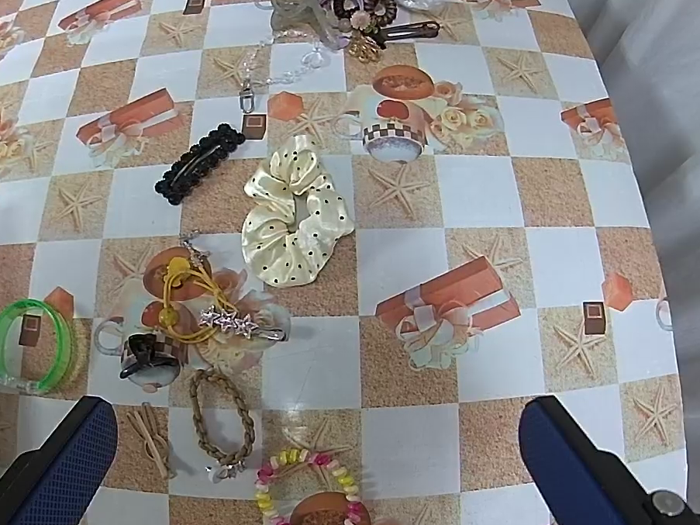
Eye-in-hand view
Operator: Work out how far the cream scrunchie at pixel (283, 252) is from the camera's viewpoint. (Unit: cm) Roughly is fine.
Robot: About 33 centimeters
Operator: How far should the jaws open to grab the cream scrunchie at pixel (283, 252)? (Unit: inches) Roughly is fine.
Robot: About 3 inches
